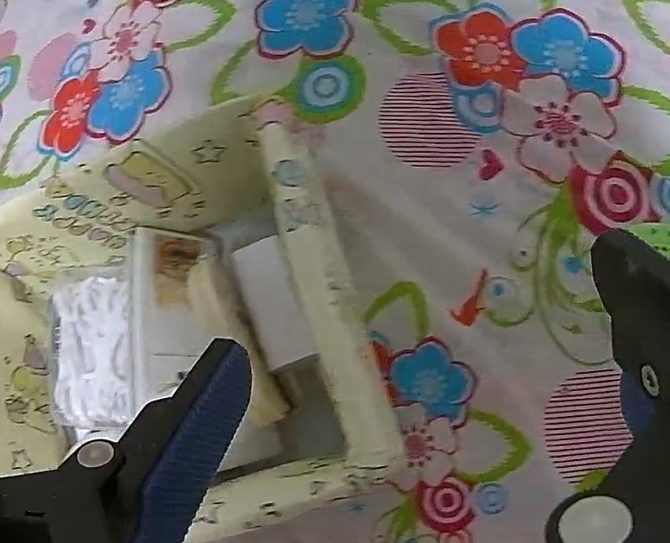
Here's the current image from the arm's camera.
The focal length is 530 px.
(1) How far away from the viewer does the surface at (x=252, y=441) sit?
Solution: I'd estimate 8.8 in.
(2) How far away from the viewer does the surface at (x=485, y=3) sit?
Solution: I'd estimate 12.0 in.
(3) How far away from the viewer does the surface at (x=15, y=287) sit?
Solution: I'd estimate 10.4 in.
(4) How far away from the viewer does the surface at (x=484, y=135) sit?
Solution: I'd estimate 11.0 in.
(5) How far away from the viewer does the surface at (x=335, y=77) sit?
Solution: I'd estimate 12.2 in.
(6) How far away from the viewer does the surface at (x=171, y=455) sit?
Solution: I'd estimate 3.4 in.
